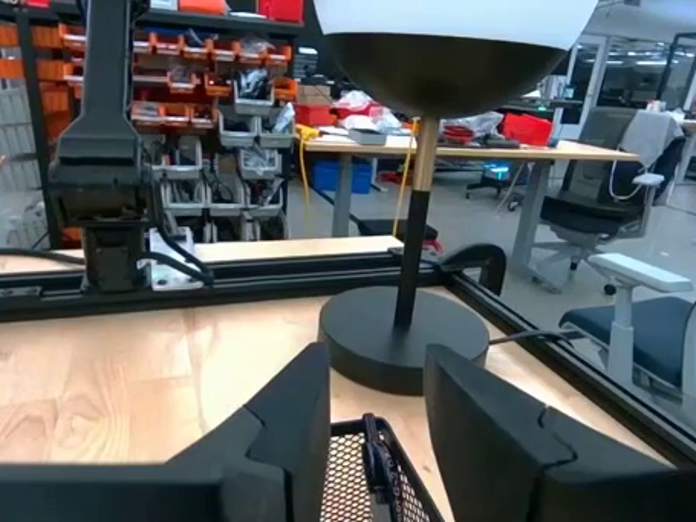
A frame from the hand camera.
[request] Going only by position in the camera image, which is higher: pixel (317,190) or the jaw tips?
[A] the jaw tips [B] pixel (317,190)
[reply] [B]
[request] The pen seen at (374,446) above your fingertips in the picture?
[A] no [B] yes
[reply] [A]
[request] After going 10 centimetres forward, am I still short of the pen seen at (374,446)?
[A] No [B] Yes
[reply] [A]
